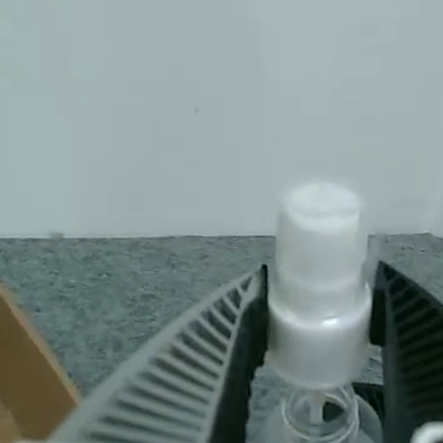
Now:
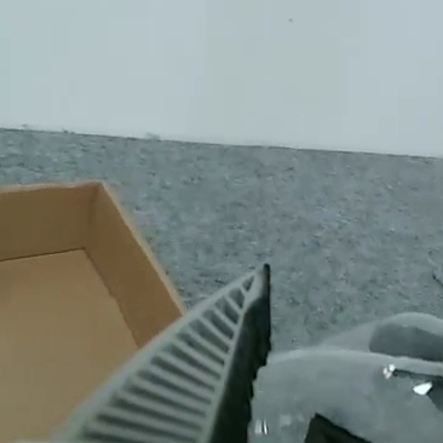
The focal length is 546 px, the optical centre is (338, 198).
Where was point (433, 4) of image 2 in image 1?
[332, 90]
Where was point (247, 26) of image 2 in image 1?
[152, 118]
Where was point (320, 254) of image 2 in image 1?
hidden
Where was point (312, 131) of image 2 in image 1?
[227, 217]
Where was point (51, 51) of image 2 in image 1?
out of view
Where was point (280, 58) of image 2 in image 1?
[187, 148]
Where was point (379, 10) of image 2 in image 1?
[282, 98]
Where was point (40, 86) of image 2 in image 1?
out of view
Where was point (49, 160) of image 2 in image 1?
out of view
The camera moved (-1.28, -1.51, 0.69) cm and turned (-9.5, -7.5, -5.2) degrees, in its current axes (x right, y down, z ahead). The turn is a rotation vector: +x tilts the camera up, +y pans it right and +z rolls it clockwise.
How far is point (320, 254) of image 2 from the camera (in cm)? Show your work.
In image 1: hidden, so can't triangulate
Estimated depth ≈ 50.8 cm
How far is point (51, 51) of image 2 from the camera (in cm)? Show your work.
In image 1: out of view, so can't triangulate
Estimated depth ≈ 48.4 cm
